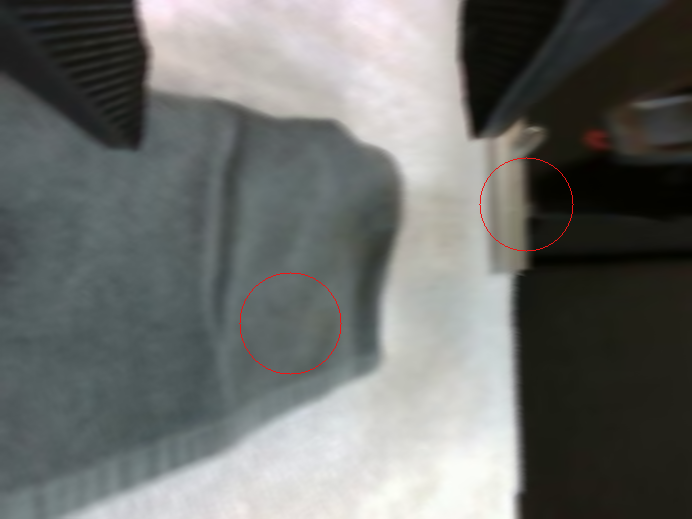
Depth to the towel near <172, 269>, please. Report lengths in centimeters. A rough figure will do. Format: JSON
{"result_cm": 25}
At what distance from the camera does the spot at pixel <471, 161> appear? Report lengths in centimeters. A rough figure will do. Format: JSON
{"result_cm": 58}
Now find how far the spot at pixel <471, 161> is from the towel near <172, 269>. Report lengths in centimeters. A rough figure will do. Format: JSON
{"result_cm": 38}
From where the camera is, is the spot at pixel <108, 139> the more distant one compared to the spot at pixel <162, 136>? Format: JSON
{"result": false}
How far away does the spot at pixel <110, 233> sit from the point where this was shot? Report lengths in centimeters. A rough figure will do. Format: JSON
{"result_cm": 23}
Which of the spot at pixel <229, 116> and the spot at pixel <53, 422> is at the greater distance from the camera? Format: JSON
{"result": "spot at pixel <229, 116>"}
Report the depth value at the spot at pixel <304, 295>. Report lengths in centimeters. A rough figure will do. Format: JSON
{"result_cm": 33}
